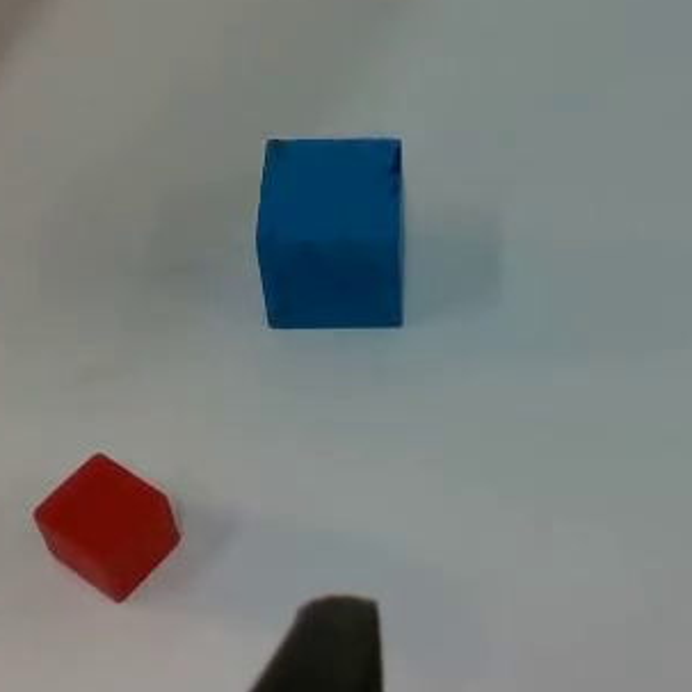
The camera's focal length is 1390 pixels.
Operator: Determine the physical width of the small blue block at 330,229. (Unit: centimetres) Roughly is fine. Leave out the unit.
Robot: 5
Operator: How far is it from the small blue block at 330,229 over to the red block at 106,521, in centimetres? Roughly is fine. Leave out the unit.
Robot: 12
Operator: Depth of the small blue block at 330,229 from the viewer, in centimetres? Roughly is fine. Leave out the unit.
Robot: 47
Operator: How far off is the red block at 106,521 from whoever took this picture, in centimetres? Roughly is fine. Leave out the unit.
Robot: 43
Operator: 5.3 centimetres wide hole, the red block at 106,521 pass or not
Yes or no?
Robot: yes
